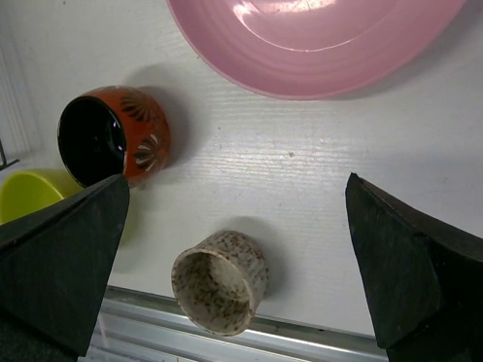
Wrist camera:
- Does the red-orange mug come before or after the image centre in a left-to-right scan?
= before
- From the camera's view, can you rule out the red-orange mug being to the right of the probably grey-beige cup?
= yes
